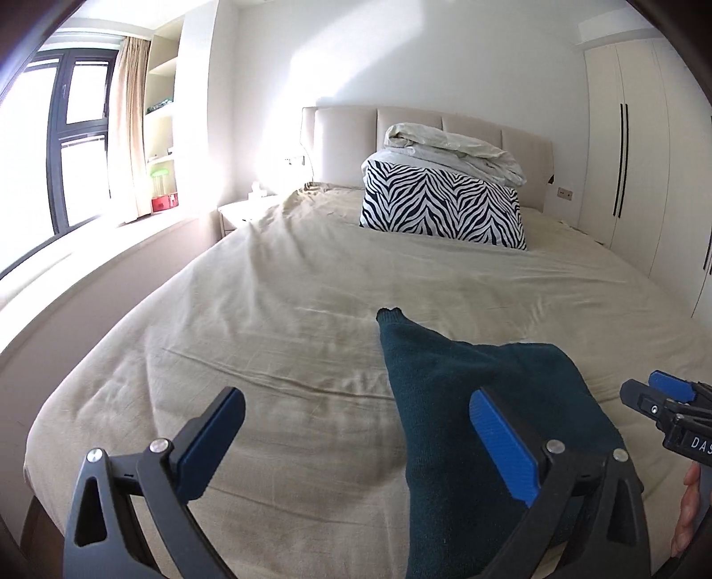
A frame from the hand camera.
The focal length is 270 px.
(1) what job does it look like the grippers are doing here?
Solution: folding a garment
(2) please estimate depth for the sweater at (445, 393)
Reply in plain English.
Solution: Close to 0.21 m.
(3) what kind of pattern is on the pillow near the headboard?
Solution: black and white zebra stripes
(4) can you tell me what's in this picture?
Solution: a bright bedroom with a dark teal garment lying on a big beige bed, gripper jaws in the foreground, a patterned pillow by the headboard, a window on the left and white wardrobes on the right.
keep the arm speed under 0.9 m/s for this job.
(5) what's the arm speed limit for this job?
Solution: 0.9 m/s
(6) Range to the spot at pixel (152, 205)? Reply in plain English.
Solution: Somewhere near 1.68 m.
